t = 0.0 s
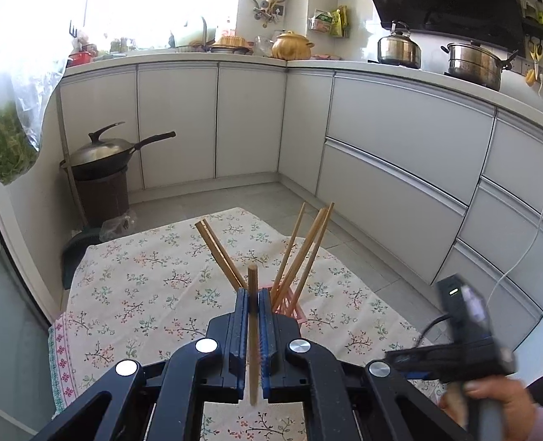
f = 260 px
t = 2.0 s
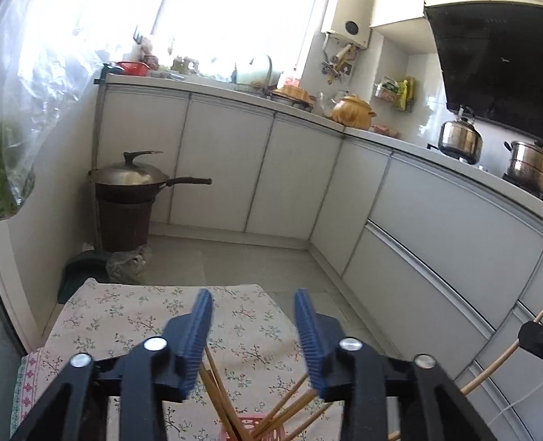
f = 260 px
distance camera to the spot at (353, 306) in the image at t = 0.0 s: 46.0 cm
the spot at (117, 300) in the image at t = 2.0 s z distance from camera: 45.2 cm
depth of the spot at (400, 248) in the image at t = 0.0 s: 89.7 cm
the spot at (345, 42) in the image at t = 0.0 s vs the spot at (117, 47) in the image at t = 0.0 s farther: The spot at (345, 42) in the image at t = 0.0 s
